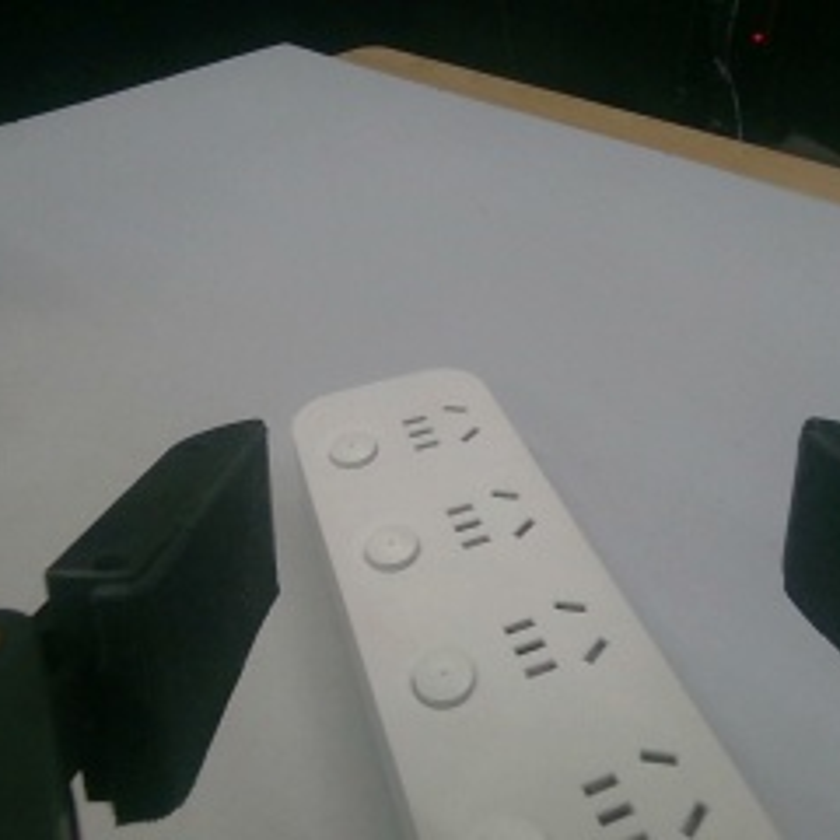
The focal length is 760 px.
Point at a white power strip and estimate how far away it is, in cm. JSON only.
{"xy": [551, 743], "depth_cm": 16.3}
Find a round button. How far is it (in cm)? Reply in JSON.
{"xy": [442, 677], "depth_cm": 17.6}
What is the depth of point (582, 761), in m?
0.160
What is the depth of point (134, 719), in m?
0.067
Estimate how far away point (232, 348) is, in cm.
33.3
